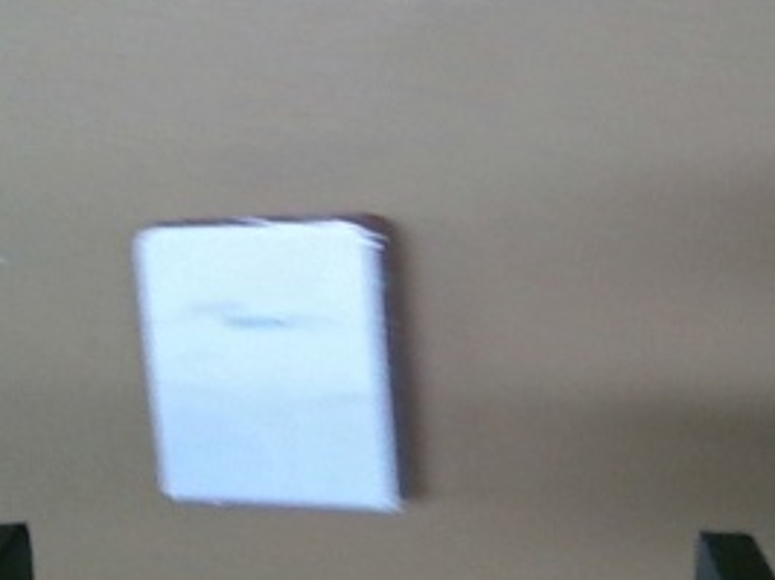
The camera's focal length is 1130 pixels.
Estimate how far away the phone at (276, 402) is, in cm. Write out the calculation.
Actual size ~ 8.3 cm
Opposite edges: (264, 221), (284, 505)
Size in the image = sqrt((284 - 264)**2 + (505 - 221)**2) = 285 px
Depth = focal length * actual size / size in the image = 1130 * 8.3 / 285 = 32.9 cm
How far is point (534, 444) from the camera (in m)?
0.33
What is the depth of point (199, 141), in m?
0.34
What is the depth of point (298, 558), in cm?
34.9
